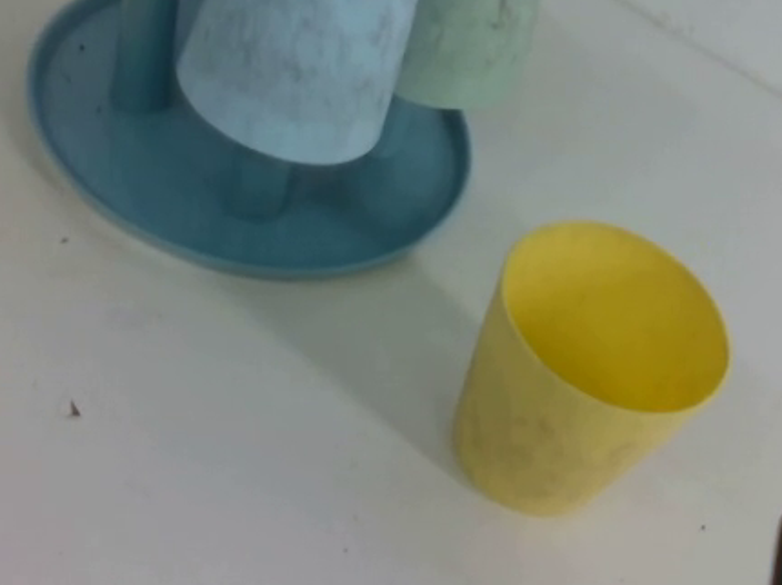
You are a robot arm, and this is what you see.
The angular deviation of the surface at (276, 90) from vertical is 15 deg.
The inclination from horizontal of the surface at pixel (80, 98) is 1 deg.
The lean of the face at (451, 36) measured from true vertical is 6 deg.
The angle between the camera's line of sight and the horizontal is 46 deg.
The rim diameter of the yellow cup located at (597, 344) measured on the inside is 2.9 inches.
